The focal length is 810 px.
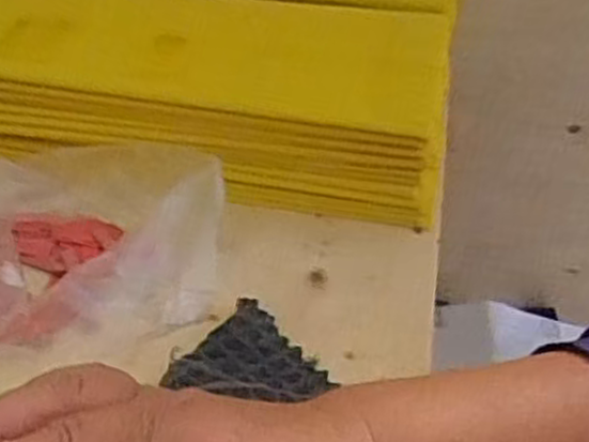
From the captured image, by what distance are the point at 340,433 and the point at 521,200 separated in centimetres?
65.7

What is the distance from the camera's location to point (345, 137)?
550 millimetres

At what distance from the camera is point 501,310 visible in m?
0.906

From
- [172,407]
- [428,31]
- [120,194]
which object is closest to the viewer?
[172,407]

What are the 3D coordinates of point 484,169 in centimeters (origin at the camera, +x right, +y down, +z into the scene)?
(18.7, -5.0, 89.4)

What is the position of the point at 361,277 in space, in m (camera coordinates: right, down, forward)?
(0.040, 0.037, 0.538)

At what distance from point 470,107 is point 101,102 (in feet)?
1.418

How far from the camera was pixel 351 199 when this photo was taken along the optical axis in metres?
0.580

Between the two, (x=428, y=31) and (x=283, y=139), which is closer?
(x=283, y=139)

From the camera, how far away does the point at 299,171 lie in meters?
0.570

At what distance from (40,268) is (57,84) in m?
0.128

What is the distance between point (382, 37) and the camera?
60.9cm

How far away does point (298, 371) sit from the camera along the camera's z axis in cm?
46.5

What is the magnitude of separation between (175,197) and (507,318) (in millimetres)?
523

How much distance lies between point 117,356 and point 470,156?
53.4 cm

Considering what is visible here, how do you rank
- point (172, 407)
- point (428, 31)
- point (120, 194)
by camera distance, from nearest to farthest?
point (172, 407) < point (120, 194) < point (428, 31)

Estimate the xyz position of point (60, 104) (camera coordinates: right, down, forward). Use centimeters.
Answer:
(-16.4, -8.1, 55.4)

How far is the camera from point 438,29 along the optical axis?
616 millimetres

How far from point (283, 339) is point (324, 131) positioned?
146mm

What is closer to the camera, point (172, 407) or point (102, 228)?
point (172, 407)

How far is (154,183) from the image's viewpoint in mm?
526

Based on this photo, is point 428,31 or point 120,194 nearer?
point 120,194

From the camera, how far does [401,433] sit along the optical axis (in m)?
0.299
